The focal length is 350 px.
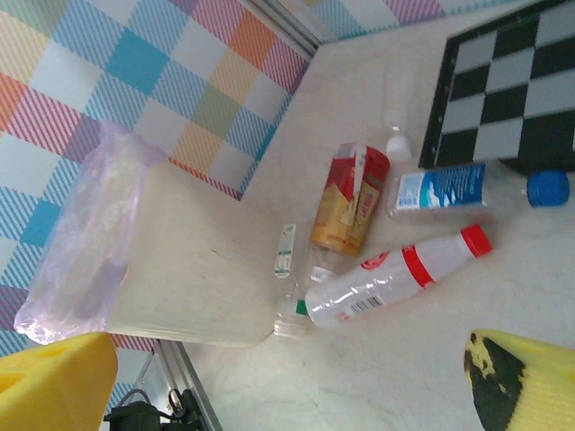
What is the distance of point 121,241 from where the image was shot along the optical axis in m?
0.348

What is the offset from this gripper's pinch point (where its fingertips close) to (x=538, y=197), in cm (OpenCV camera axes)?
(21.3, -5.2, 20.1)

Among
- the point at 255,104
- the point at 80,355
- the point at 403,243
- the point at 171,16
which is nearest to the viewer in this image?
the point at 80,355

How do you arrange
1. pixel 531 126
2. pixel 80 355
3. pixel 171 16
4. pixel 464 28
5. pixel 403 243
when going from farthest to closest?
pixel 171 16 → pixel 464 28 → pixel 403 243 → pixel 531 126 → pixel 80 355

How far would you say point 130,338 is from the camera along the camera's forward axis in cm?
79.9

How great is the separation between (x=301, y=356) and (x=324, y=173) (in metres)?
0.287

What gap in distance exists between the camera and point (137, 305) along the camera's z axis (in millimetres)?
397

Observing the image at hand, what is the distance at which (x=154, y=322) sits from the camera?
1.401 feet

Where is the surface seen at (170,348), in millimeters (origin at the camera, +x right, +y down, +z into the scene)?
(-245, 287, 763)

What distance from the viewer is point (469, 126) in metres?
0.366

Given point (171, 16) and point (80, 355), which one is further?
point (171, 16)

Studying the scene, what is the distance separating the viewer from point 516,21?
14.56 inches

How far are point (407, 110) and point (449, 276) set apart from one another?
0.213m

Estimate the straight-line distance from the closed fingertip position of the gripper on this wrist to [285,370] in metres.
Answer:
0.434

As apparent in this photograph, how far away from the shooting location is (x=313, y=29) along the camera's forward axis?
0.762m

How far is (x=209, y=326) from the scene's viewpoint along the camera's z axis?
47.2cm

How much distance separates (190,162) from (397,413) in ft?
1.980

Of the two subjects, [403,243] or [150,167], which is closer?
[150,167]

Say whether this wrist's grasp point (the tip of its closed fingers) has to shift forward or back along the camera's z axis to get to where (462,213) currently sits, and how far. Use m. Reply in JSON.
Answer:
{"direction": "forward", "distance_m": 0.247}

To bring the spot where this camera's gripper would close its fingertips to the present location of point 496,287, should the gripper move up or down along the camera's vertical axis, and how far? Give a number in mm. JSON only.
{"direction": "down", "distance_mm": 31}

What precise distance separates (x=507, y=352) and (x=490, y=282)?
297 mm

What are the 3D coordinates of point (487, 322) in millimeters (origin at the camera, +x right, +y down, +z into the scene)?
(188, 98, 322)

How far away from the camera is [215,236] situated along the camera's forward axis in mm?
421

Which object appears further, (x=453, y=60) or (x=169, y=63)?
(x=169, y=63)

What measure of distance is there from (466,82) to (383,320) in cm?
28.3

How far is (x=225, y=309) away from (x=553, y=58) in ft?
1.464

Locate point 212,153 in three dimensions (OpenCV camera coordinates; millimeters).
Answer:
(-156, -140, 779)
